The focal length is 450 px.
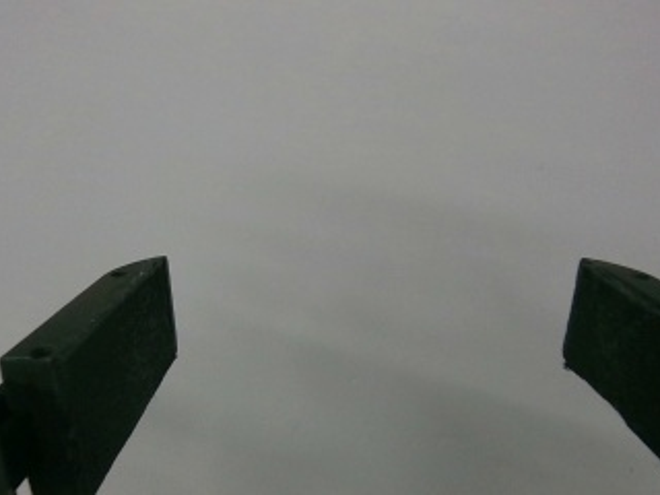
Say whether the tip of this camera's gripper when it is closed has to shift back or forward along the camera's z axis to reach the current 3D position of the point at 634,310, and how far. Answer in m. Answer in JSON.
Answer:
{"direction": "back", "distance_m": 0.036}

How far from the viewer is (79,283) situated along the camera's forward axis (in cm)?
14.7

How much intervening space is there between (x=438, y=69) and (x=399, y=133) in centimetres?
5.6

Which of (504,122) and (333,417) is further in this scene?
(504,122)

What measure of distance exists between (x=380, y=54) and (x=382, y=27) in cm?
2.9

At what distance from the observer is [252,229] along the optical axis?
0.162 meters

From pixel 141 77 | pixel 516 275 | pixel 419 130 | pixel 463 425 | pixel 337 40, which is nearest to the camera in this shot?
pixel 463 425

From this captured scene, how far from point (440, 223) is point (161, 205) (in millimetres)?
104

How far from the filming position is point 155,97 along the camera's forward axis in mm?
209

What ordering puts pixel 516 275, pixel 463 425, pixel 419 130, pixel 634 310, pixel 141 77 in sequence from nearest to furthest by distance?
pixel 634 310 → pixel 463 425 → pixel 516 275 → pixel 419 130 → pixel 141 77

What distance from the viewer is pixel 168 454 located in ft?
0.382

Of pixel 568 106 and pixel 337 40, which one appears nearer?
pixel 568 106

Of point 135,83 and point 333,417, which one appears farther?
point 135,83

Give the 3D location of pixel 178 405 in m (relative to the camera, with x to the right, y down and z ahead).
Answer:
(-0.042, 0.044, 0.124)

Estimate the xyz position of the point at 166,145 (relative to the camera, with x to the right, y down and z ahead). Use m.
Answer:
(-0.069, -0.043, 0.189)

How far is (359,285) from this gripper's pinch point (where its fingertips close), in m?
0.037

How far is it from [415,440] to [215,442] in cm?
5.3

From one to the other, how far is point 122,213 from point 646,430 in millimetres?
165

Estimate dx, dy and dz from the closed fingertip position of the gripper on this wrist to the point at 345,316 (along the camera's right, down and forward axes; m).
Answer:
(-0.004, 0.015, 0.029)

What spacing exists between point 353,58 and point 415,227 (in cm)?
11.4

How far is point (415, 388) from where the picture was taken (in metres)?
0.128

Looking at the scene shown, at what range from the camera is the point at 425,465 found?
0.116 metres

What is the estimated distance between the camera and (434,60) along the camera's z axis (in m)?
0.231

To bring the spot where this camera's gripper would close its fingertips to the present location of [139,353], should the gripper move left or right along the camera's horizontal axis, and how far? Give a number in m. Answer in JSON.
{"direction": "left", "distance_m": 0.041}

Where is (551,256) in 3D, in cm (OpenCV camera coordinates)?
(7.8, 0.3, 15.6)

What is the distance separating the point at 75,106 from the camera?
0.205 meters

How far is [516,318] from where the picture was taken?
142 millimetres
